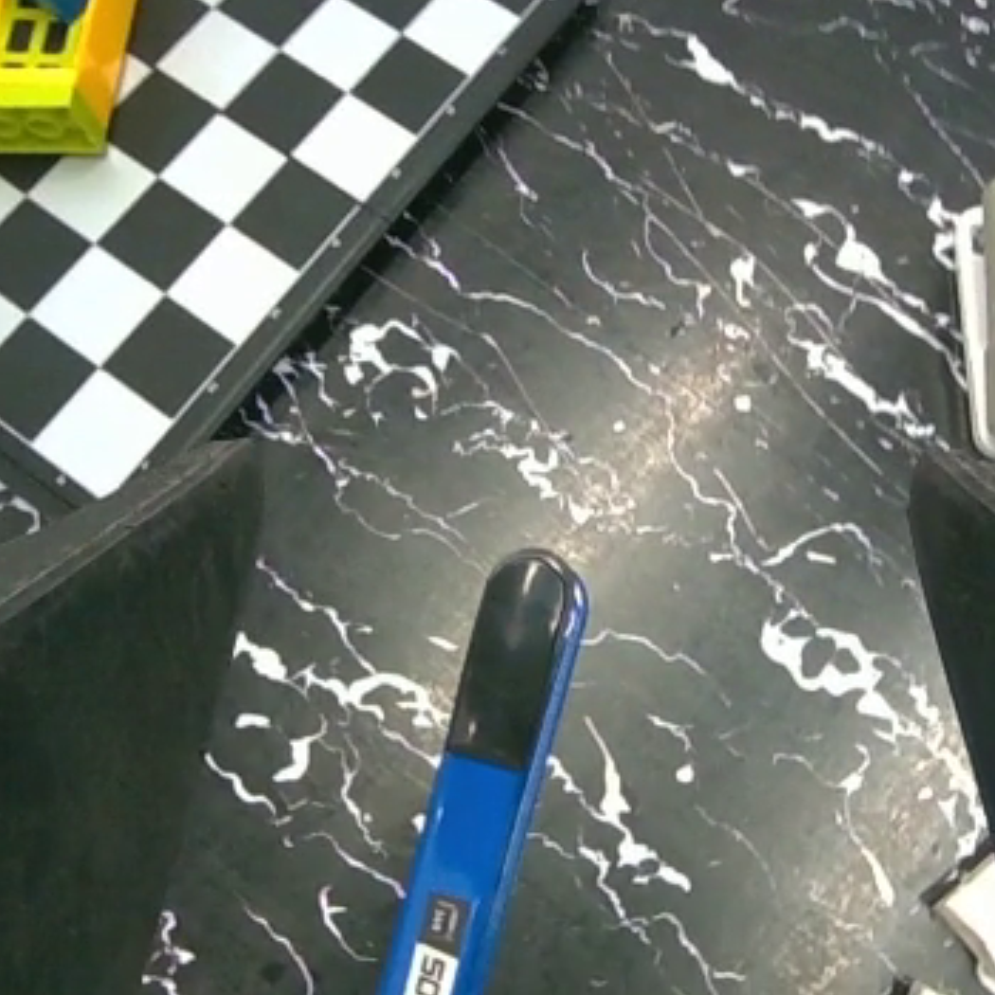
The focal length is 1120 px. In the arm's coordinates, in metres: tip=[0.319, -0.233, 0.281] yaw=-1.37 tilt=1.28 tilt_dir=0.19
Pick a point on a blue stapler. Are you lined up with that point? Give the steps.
Blue stapler: pixel (535, 598)
Spot straight below the gripper: (553, 666)
Error right in the picture ≈ -0.006 m
Error up in the picture ≈ 0.021 m
Picture right, in the arm's axes = (cos(yaw), sin(yaw)) = (cos(-1.37), sin(-1.37)) = (0.199, -0.980)
Picture up, in the arm's axes = (-sin(yaw), cos(yaw)) = (0.980, 0.199)
Move = error right × picture right + error up × picture up = -0.006 × (0.199, -0.980) + 0.021 × (0.980, 0.199) = (0.019, 0.010) m
Target = tip + move = (0.319, -0.233) + (0.019, 0.010) = (0.338, -0.223) m
Distance to move = √(0.019² + 0.010²) = 0.021 m
Lined up (within 0.02 m)? 0.021 ≥ 0.02, so no
